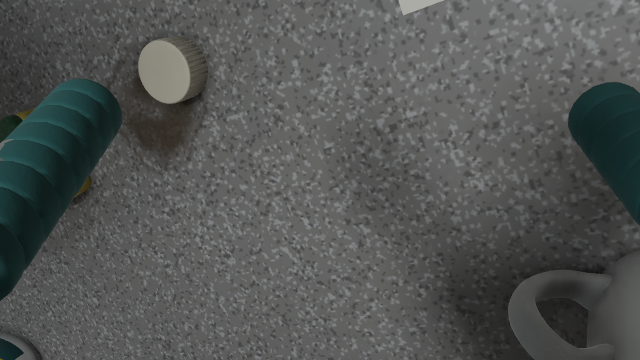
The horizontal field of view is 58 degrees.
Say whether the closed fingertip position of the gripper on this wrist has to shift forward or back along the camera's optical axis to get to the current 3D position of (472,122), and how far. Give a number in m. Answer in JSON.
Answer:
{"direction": "forward", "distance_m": 0.152}

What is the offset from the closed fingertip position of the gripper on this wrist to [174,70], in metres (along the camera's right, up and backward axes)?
(-0.086, 0.071, -0.191)

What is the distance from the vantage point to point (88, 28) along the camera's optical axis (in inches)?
14.10

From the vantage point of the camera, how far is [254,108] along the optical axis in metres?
0.329

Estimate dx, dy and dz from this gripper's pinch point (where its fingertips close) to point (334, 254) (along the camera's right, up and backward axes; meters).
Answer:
(0.004, -0.035, -0.212)

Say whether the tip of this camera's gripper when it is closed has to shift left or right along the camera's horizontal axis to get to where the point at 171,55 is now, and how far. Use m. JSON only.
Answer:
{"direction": "left", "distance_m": 0.087}

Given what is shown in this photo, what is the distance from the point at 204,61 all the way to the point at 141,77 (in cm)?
3.8

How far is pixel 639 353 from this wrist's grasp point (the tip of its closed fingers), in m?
0.138

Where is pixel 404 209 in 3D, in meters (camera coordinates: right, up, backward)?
(0.046, -0.016, -0.313)

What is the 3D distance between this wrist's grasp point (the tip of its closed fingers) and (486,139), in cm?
17.3

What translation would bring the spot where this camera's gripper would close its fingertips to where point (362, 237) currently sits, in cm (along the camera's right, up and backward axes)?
(2.0, -2.3, -20.0)

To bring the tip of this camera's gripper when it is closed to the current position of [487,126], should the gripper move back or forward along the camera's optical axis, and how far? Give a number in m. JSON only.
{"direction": "forward", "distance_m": 0.150}

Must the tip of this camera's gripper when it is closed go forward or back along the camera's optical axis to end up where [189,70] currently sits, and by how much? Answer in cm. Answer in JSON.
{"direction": "forward", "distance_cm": 18.8}

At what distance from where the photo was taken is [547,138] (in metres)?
0.270

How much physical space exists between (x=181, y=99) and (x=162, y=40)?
0.034 metres

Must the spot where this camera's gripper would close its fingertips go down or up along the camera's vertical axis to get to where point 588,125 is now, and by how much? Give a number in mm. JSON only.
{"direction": "up", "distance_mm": 19}

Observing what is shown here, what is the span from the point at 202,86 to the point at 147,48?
37 mm

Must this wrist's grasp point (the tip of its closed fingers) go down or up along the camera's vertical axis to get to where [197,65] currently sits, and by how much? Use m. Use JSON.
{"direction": "up", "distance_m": 0.074}

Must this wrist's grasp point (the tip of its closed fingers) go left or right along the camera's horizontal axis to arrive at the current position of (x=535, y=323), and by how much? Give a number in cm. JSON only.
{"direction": "right", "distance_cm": 7.8}

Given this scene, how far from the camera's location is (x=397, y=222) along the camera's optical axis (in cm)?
31.7
